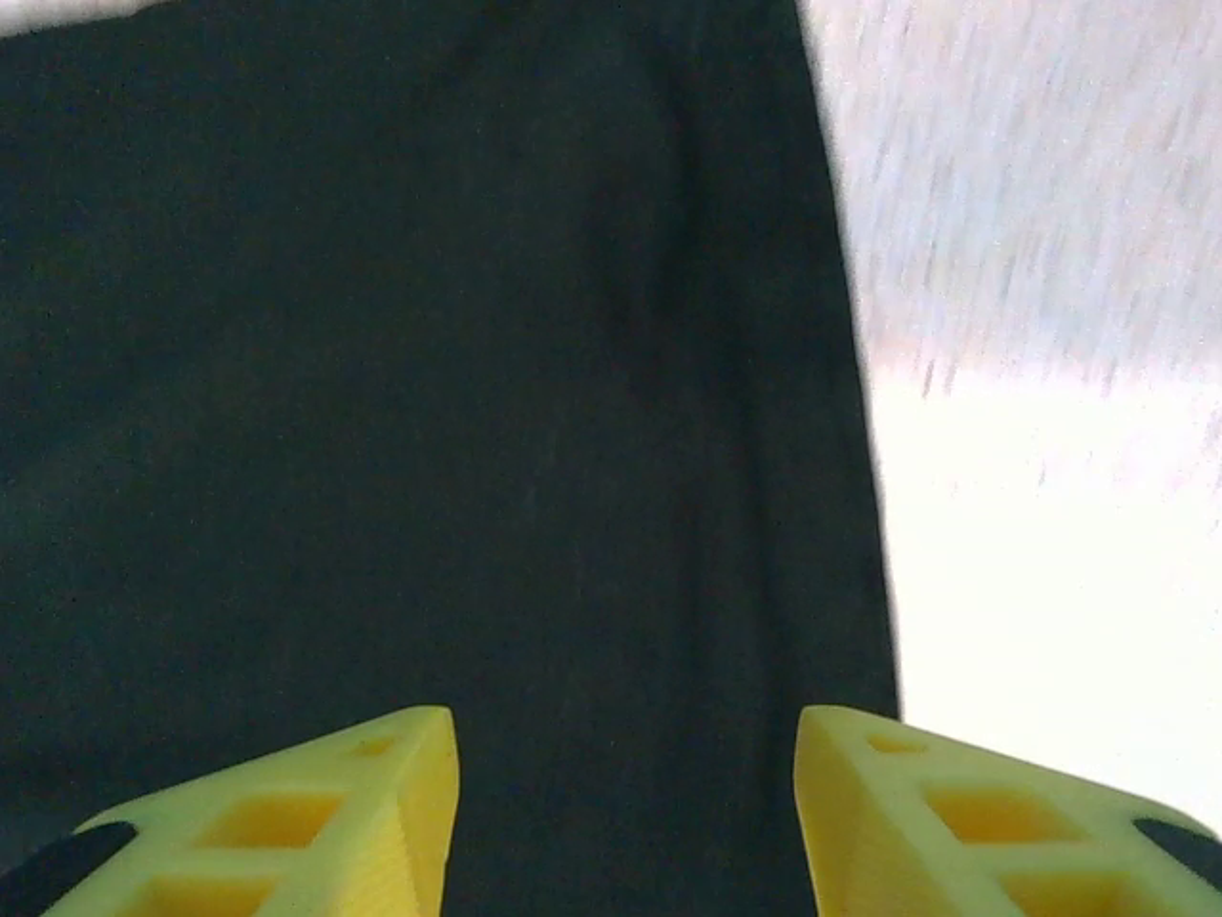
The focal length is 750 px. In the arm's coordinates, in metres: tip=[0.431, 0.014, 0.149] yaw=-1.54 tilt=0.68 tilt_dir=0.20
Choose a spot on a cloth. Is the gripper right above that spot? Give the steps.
Cloth: at (422, 383)
Going straight down, the gripper lands at: (684, 674)
Offset right in the picture ≈ -0.086 m
Offset up in the picture ≈ 0.097 m
Picture right, in the arm's axes = (cos(yaw), sin(yaw)) = (cos(-1.54), sin(-1.54)) = (0.031, -1.000)
Picture up, in the arm's axes = (-sin(yaw), cos(yaw)) = (1.000, 0.031)
Move = offset right × picture right + offset up × picture up = -0.086 × (0.031, -1.000) + 0.097 × (1.000, 0.031) = (0.094, 0.089) m
New position = tip + move = (0.431, 0.014) + (0.094, 0.089) = (0.525, 0.103) m
Length of the move = √(0.094² + 0.089²) = 0.129 m
Lined up (within 0.02 m)? 0.129 ≥ 0.02, so no
